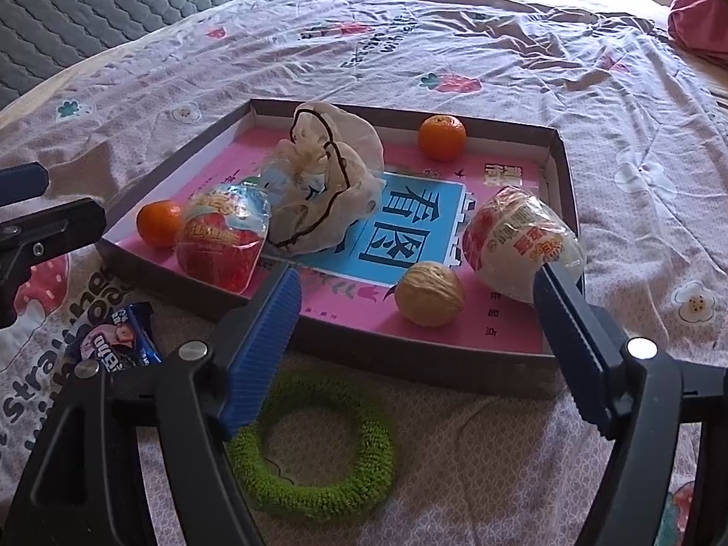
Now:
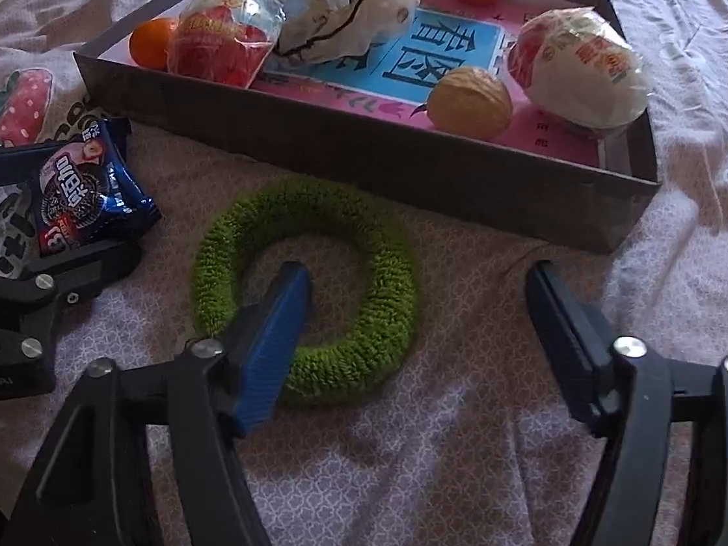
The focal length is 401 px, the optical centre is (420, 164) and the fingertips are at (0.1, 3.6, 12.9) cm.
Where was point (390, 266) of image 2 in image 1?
[373, 432]
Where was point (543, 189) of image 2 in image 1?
[487, 368]
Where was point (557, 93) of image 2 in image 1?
[501, 277]
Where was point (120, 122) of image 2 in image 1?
[143, 306]
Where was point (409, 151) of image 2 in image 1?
[383, 347]
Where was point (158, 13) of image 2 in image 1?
[156, 184]
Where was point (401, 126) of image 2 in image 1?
[375, 333]
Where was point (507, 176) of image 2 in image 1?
[457, 362]
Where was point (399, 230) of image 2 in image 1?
[379, 404]
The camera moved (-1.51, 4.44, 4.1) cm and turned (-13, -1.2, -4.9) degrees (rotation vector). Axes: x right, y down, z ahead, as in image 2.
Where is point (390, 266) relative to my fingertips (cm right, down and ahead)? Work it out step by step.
Match in image 1: (373, 432)
Lens distortion: too large to triangulate
Estimated depth ≈ 11.5 cm
Right of the camera = (x - centre x) · depth / focal length = (390 - 420) · 11.5 / 401 = -0.9 cm
Down from the camera = (y - centre y) · depth / focal length = (266 - 164) · 11.5 / 401 = 2.9 cm
Offset = (right, down, depth) - fingertips = (-0.9, 2.9, 11.5) - (0.1, 3.6, 12.9) = (-1.0, -0.7, -1.4) cm
Is that point where the fingertips would close? yes
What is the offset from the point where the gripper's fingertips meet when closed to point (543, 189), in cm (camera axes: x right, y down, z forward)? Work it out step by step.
Match in image 1: (487, 368)
Lens distortion: too large to triangulate
Estimated depth ≈ 12.8 cm
Right of the camera ≈ 4.1 cm
Down from the camera ≈ 0.8 cm
Offset = (right, down, depth) - fingertips = (4.1, 0.8, 12.8) - (0.1, 3.6, 12.9) = (4.0, -2.8, -0.1) cm
Is that point where the fingertips would close? no
